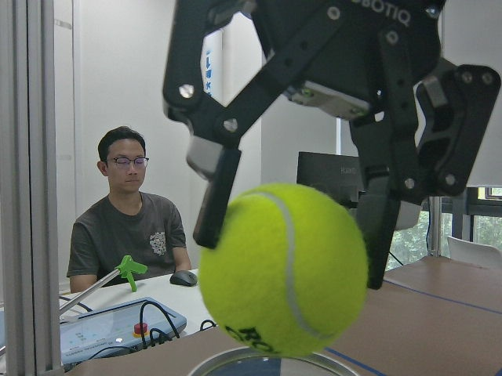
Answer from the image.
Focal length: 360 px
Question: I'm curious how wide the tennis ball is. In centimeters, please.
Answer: 6.1 centimeters

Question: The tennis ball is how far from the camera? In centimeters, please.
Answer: 12.5 centimeters

